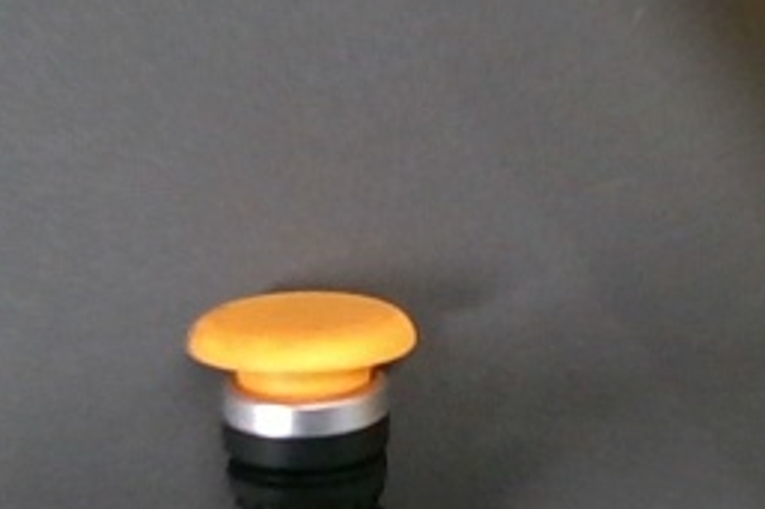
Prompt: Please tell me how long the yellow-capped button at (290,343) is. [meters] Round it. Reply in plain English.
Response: In real life, the yellow-capped button at (290,343) is about 0.04 meters long.

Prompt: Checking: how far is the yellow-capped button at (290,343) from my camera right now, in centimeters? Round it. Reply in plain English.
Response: From the lens, the yellow-capped button at (290,343) is about 19 centimeters away.

